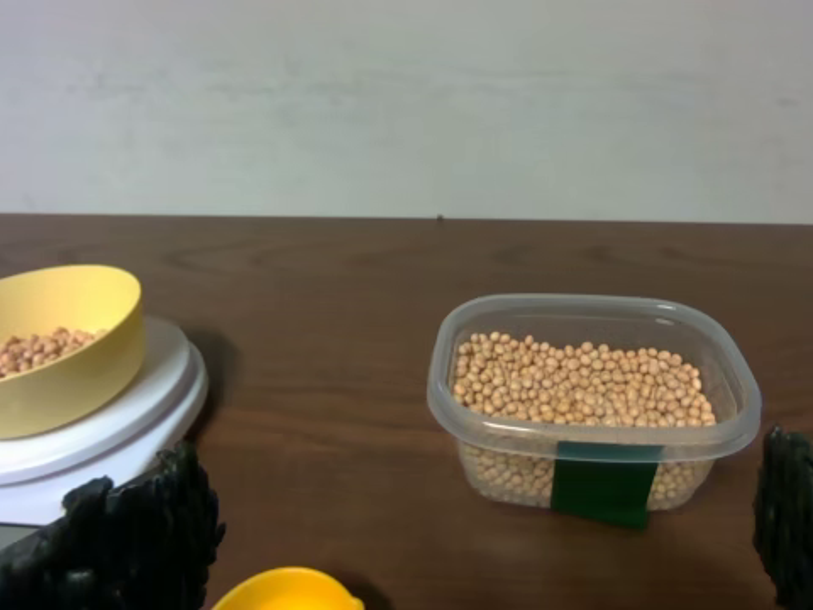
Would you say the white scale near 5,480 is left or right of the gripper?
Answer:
Left
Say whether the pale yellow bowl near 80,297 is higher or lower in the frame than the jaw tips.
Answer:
Higher
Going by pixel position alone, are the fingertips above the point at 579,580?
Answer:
Yes
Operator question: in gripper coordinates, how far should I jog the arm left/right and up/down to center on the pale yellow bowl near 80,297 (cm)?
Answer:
24.6 cm left, then 6.7 cm down
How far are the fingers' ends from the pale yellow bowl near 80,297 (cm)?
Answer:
Approx. 34.7 cm
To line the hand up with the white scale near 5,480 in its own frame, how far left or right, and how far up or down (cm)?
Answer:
23.5 cm left, then 12.3 cm down
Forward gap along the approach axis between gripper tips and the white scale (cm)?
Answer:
Approx. 13.8 cm
